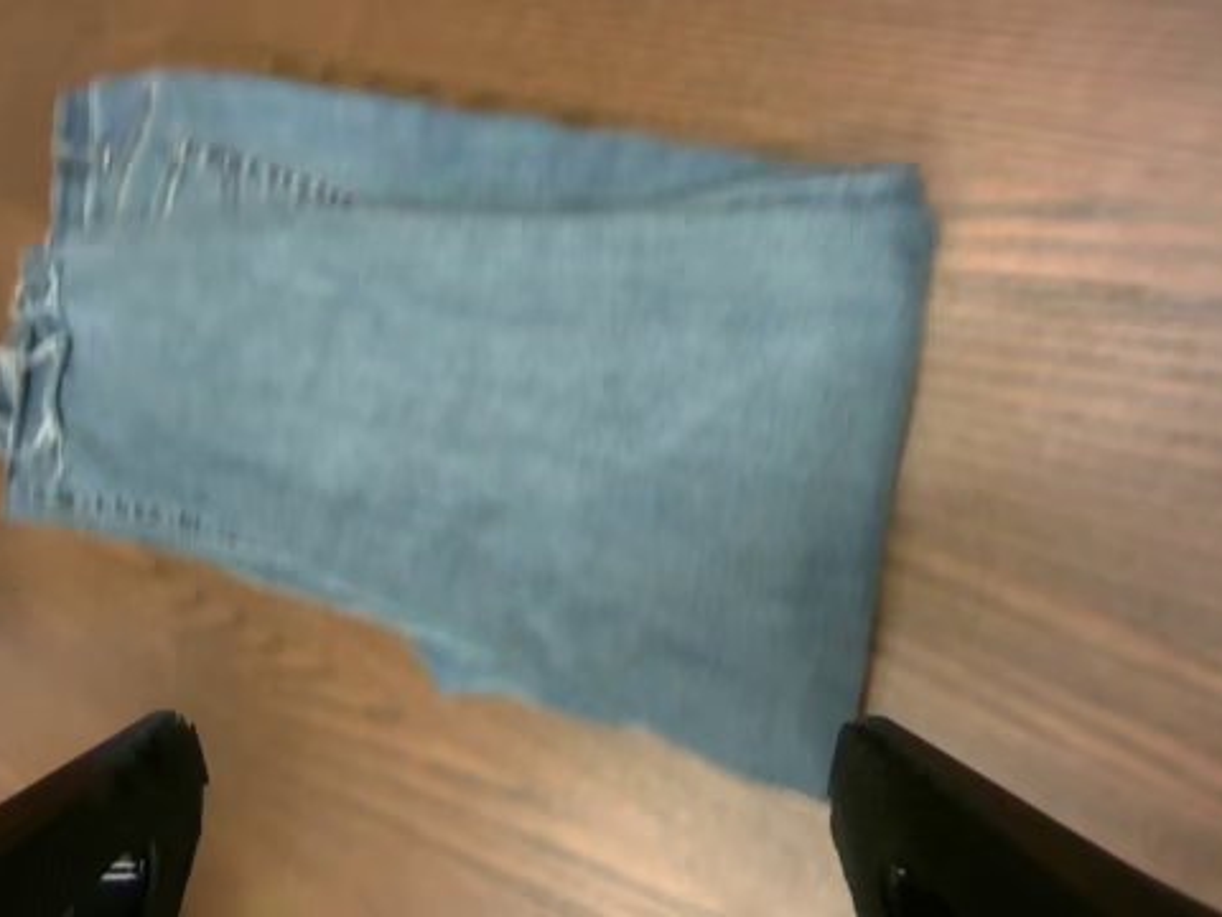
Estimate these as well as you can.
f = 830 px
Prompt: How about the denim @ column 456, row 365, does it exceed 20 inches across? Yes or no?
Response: no

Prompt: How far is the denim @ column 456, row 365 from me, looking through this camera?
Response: 14.6 inches

